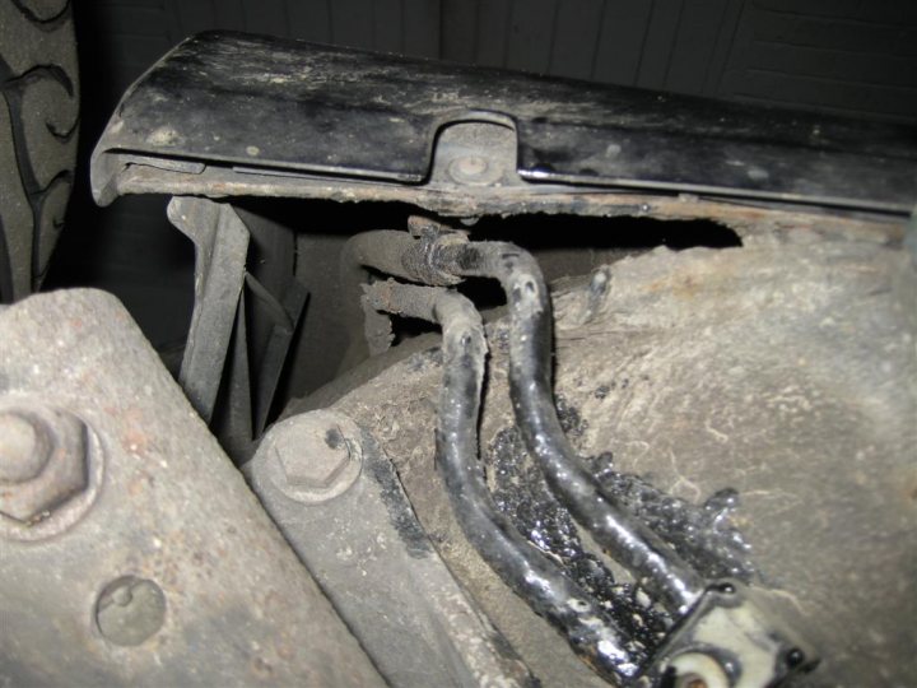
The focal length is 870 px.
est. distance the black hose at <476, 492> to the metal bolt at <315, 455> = 2.0 inches.
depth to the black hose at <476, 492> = 9.7 inches.
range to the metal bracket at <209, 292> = 11.6 inches.
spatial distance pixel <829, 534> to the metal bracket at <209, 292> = 8.1 inches.
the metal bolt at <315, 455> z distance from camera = 10.3 inches.
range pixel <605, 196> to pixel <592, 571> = 4.4 inches.
